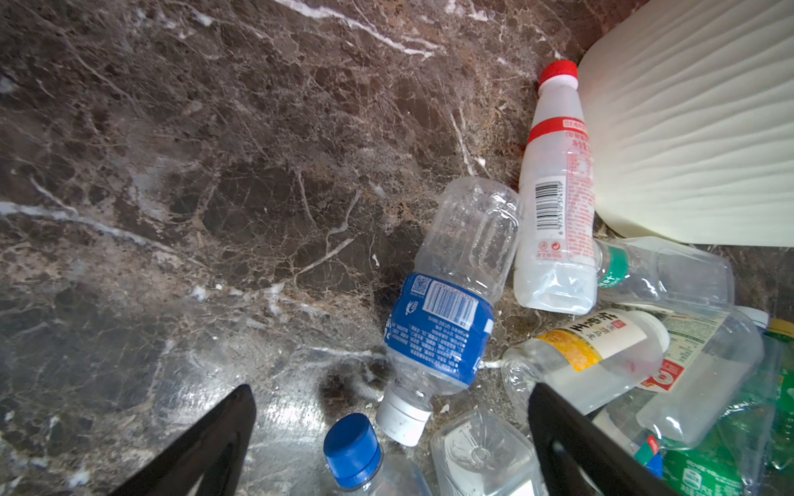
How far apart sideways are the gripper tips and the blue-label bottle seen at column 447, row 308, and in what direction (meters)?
Around 0.034 m to the right.
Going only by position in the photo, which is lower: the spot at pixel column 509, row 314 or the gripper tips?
In the photo, the gripper tips appear lower than the spot at pixel column 509, row 314.
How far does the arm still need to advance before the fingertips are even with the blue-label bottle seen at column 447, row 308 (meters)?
Looks like 0.066 m.
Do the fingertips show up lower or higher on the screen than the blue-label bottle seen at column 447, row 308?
In the 2D image, the fingertips appear lower than the blue-label bottle seen at column 447, row 308.
